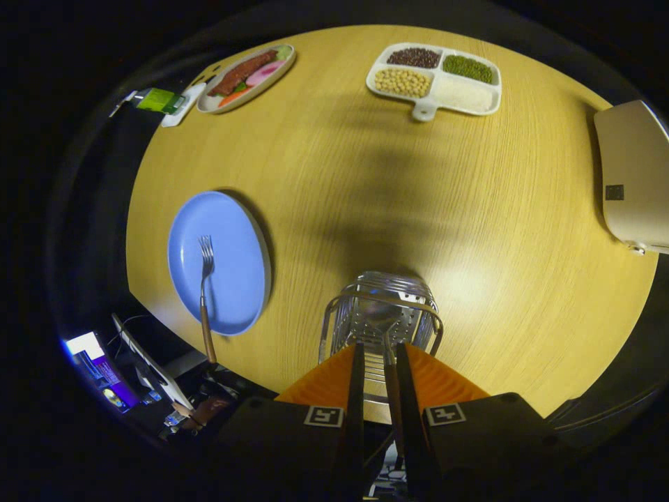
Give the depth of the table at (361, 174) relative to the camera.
8.8 in
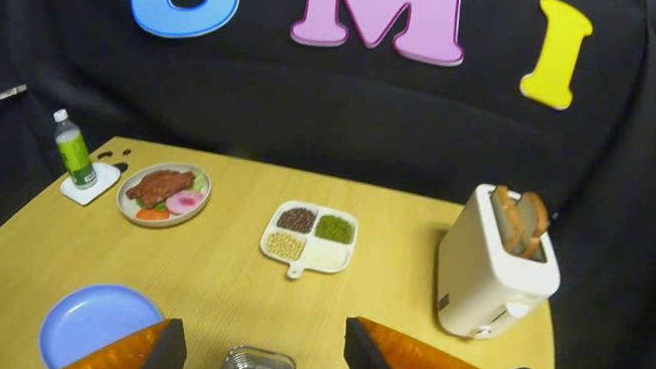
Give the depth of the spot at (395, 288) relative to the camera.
19.5 in
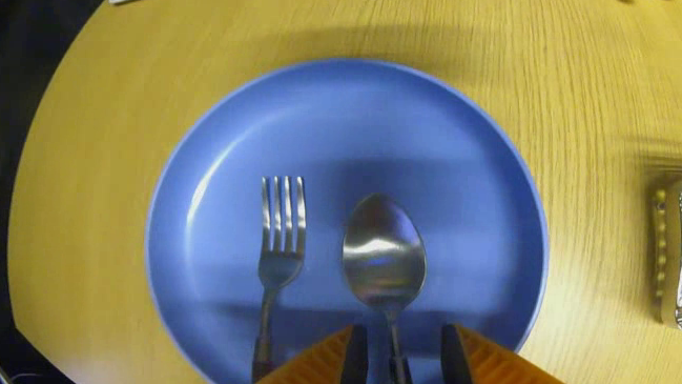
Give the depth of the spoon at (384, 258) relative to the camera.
6.4 in
